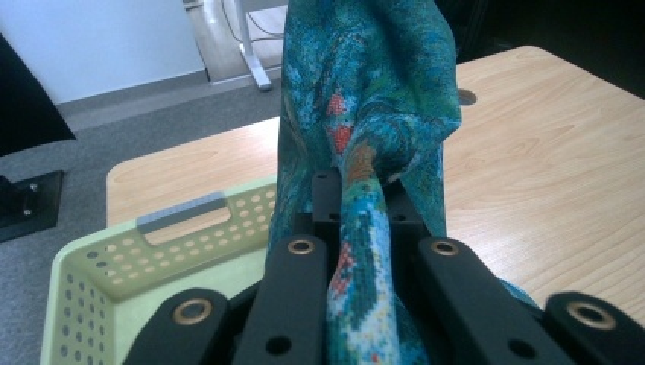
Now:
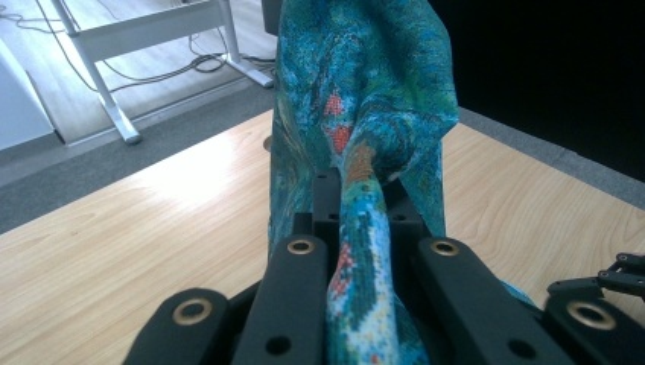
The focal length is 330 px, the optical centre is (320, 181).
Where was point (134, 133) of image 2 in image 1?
[267, 81]
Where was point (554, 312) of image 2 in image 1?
on the gripper
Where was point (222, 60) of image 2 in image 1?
hidden
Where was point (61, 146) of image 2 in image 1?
[207, 83]
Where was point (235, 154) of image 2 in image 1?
hidden
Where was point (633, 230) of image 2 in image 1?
out of view
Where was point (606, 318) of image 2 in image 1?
on the gripper
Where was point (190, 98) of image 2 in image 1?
hidden
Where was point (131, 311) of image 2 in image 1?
hidden
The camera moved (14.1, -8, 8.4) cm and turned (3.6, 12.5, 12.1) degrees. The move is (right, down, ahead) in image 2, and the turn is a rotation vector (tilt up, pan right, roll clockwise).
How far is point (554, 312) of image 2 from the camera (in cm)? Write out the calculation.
Same point in image 1: it moves with the camera, so can't triangulate
Depth by eye ≈ 5.7 cm
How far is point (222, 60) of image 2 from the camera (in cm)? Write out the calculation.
Same point in image 1: hidden, so can't triangulate
Depth by eye ≈ 205.3 cm
